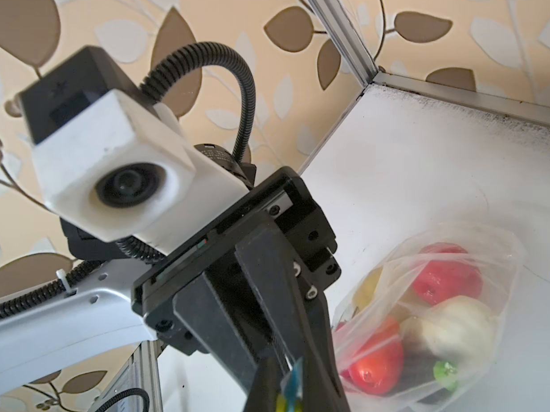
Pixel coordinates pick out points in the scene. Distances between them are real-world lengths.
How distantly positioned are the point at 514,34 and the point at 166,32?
0.468 m

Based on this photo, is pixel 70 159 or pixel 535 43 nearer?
pixel 70 159

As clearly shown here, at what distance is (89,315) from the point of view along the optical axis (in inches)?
8.93

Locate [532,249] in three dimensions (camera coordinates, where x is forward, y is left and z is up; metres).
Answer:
(0.298, -0.265, -0.042)

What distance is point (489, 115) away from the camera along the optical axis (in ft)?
1.286

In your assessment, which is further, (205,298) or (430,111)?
(430,111)

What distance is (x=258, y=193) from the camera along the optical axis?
6.05 inches

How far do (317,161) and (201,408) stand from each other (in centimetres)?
45.9

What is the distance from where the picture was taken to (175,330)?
0.483ft

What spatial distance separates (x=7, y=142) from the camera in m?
0.454

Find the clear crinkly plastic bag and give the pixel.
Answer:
(434, 336)

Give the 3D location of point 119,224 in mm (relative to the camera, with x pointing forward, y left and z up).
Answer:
(98, 50, -6)

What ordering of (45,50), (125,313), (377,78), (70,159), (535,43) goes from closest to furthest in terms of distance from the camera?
1. (70,159)
2. (125,313)
3. (535,43)
4. (45,50)
5. (377,78)

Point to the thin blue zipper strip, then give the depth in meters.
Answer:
[295,379], 0.085 meters

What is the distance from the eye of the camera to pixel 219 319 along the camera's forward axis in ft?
0.411

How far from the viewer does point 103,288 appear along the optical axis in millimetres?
230

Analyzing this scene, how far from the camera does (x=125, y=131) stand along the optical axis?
0.260 ft

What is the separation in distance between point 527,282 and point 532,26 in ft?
0.813

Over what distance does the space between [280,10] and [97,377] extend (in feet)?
2.769
